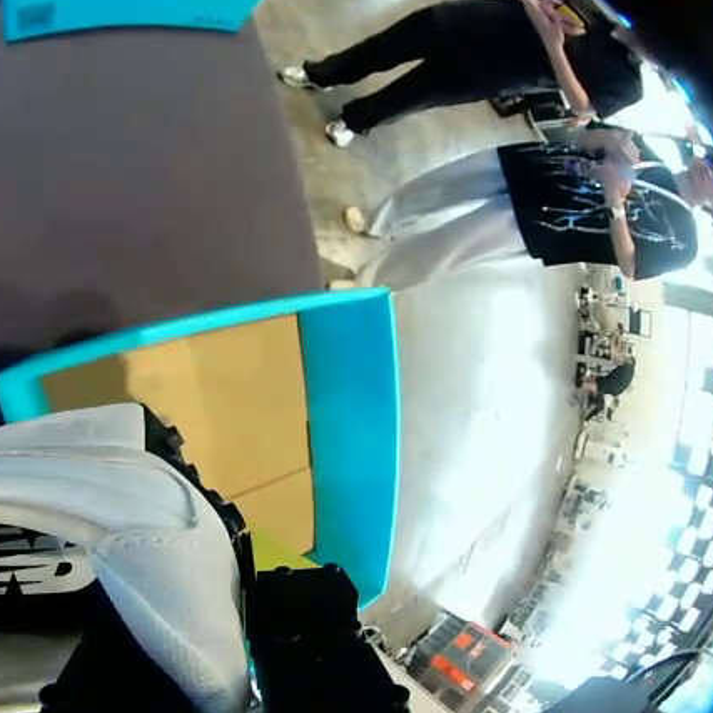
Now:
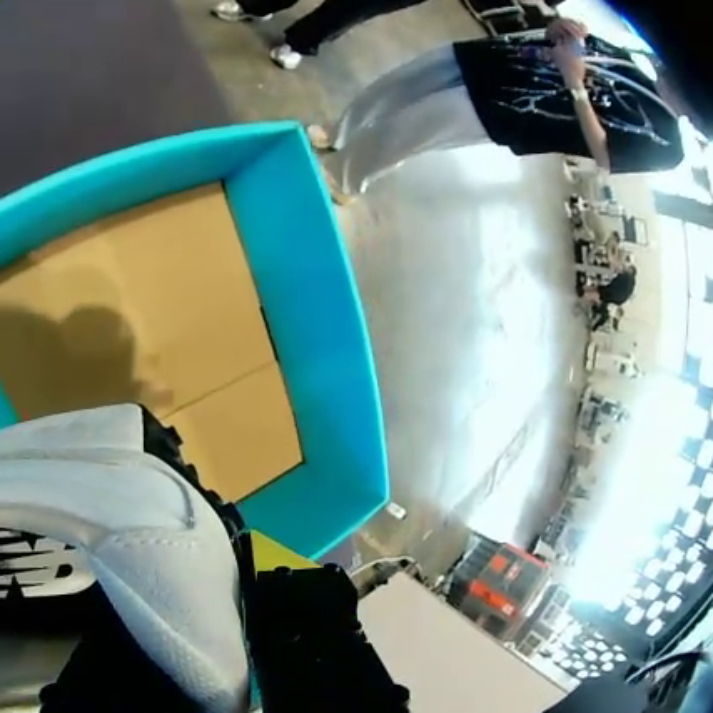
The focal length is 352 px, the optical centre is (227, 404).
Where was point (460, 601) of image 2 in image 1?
[419, 674]
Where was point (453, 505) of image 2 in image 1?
[425, 582]
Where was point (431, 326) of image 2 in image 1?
[430, 412]
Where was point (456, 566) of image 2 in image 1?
[420, 640]
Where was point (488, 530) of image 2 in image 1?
[457, 608]
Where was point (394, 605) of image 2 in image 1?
hidden
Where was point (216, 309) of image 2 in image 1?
[269, 423]
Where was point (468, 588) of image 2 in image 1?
[429, 662]
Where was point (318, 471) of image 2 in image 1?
[324, 561]
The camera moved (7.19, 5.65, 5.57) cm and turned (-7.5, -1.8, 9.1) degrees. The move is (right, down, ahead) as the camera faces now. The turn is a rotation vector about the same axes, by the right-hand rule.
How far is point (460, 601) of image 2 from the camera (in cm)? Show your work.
In image 1: (419, 674)
Lens distortion: too large to triangulate
Depth by eye ~ 281.9 cm
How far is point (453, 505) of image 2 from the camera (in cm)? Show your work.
In image 1: (425, 582)
Lens distortion: too large to triangulate
Depth by eye ~ 247.9 cm
